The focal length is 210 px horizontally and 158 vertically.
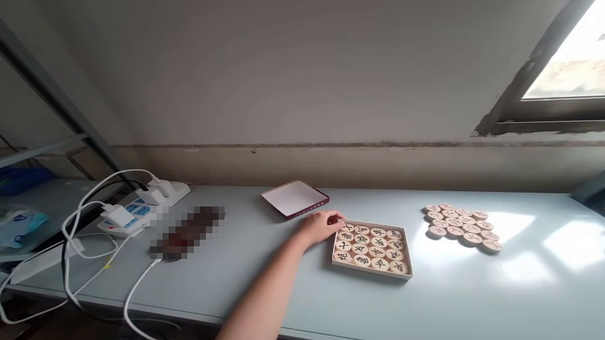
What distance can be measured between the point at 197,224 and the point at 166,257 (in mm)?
104

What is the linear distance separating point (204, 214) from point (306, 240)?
0.251 m

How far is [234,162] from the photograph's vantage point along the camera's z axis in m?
0.601

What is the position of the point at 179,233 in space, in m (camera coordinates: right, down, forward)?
(-0.267, 0.181, 0.403)

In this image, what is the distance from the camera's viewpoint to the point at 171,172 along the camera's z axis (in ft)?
2.081

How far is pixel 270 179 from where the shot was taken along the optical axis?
2.062 ft

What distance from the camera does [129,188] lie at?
0.582 m

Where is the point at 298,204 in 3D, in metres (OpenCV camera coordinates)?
(-0.011, 0.104, 0.469)

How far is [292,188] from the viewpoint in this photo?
0.532 meters

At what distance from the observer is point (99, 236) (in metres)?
0.397

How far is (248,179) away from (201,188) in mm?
142

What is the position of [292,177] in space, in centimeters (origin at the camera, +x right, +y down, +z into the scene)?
(-3.2, 3.1, 62.9)

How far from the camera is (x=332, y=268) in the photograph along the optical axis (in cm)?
33.7

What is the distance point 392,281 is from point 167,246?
1.399 feet

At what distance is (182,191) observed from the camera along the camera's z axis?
53.1cm

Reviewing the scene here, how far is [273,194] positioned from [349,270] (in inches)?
10.45

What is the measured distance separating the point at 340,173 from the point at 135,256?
548 mm

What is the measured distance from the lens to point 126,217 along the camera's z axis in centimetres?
40.2
